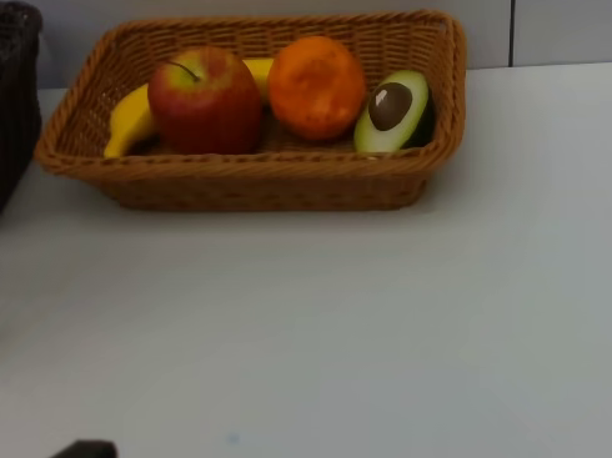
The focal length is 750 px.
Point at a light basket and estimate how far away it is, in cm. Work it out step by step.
Location: (264, 184)
Endpoints: (55, 110), (465, 110)
Size in the image = 465 - 55 = 410 px
Actual size ≈ 29.3 cm
Distance from the camera = focal length × actual size / size in the image = 750 × 29.3 / 410 = 53.6 cm
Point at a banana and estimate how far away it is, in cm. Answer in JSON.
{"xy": [126, 120], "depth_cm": 55.7}
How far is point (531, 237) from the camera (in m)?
0.521
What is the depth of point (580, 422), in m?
0.422
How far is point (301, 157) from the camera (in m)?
0.494
